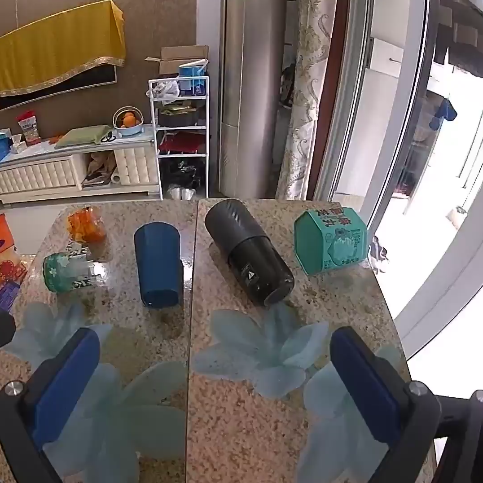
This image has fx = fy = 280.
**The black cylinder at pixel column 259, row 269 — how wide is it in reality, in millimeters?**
about 71 mm

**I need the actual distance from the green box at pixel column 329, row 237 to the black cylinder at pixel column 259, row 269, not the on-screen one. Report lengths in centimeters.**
about 11.4 cm

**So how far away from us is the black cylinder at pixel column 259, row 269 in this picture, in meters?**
about 0.370 m

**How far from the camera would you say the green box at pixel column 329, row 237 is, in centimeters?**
about 37.4 cm

